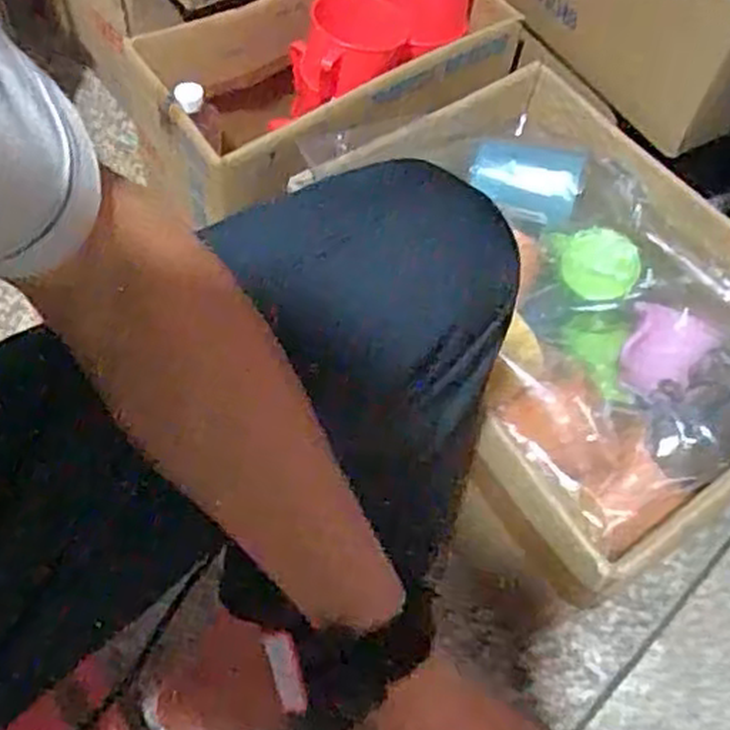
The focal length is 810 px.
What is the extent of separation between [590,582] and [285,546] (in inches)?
11.90

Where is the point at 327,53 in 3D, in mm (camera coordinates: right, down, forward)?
(-37, -310, 768)

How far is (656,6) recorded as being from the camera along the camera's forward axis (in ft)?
2.372

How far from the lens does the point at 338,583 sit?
37.1 cm

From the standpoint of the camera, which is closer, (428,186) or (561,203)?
(428,186)

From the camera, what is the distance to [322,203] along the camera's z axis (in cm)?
42.2

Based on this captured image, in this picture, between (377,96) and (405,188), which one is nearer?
(405,188)

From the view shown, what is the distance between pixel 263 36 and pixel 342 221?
0.530 metres

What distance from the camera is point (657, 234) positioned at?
30.79 inches

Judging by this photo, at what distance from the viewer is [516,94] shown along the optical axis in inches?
32.46

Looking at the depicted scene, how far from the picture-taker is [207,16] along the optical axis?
831 millimetres

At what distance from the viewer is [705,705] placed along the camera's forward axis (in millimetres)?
741

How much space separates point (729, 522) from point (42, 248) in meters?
0.770

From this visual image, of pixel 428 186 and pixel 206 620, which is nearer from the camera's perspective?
pixel 428 186

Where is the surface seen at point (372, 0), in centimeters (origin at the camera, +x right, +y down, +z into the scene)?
(0.9, -39.0, 82.5)

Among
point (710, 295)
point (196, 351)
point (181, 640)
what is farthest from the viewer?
point (710, 295)

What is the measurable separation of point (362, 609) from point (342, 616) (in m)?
0.011

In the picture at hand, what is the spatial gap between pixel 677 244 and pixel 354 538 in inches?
21.08

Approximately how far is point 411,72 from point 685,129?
275 mm

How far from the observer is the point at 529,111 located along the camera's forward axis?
826 millimetres

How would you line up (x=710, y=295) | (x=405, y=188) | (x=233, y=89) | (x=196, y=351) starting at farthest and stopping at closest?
(x=233, y=89), (x=710, y=295), (x=405, y=188), (x=196, y=351)

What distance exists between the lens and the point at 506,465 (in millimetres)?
632

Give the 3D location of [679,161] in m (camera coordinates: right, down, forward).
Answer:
(0.305, -0.202, 0.806)
